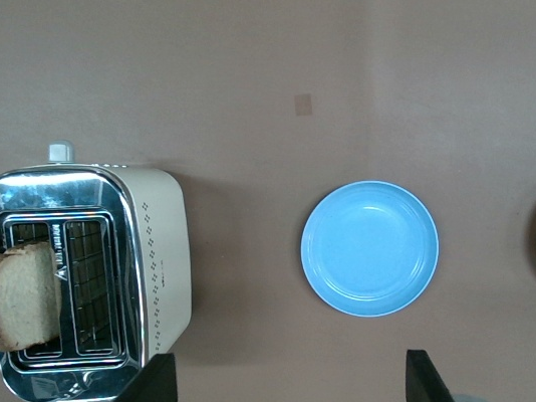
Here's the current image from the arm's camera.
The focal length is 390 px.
How far apart are the jaw tips and the toaster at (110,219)? Use centimeters. Tell me briefly.
Approximately 30.2 cm.

With respect to the gripper, is the blue plate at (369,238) located on the left or on the right? Tell me briefly.
Right, as far as I can tell.

If we only count the gripper's forward direction, how far is the blue plate from the fingertips? Use centimeters. Tell me briefly.
About 40.8 cm along the axis.

